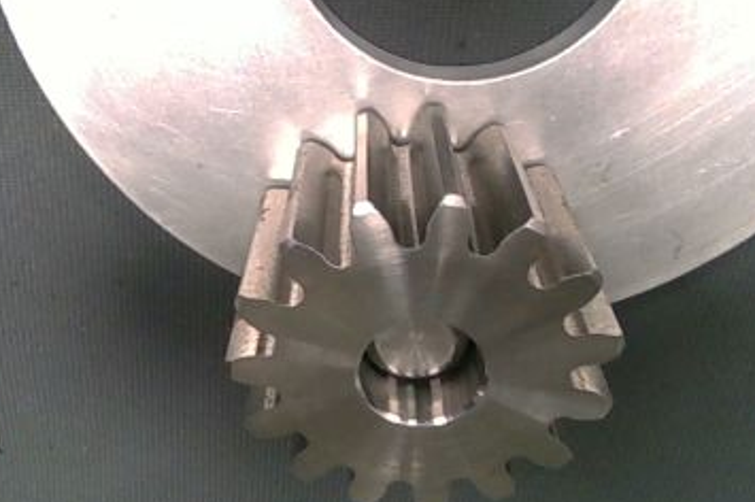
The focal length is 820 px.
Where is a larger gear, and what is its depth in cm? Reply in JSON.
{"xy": [430, 311], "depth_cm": 10.2}
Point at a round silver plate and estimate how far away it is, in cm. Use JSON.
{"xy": [160, 64], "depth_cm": 12.3}
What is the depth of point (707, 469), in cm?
16.0
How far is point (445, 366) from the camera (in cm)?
11.2
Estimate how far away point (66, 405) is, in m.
0.163
